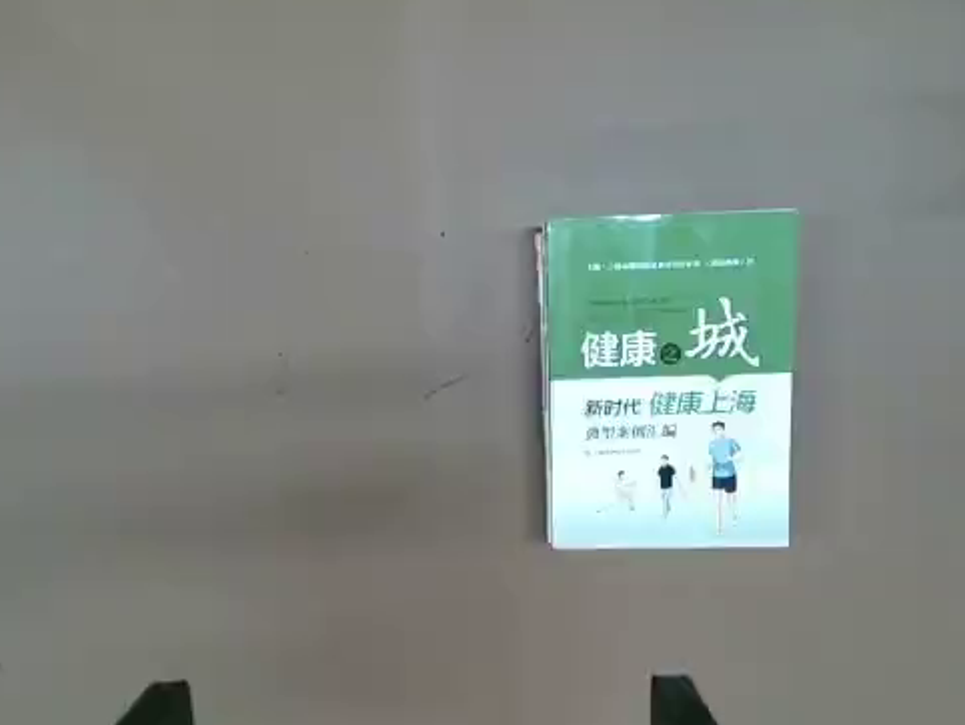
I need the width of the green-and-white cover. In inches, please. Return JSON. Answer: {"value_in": 6.9}
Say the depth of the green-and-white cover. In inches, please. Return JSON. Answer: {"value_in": 21.4}
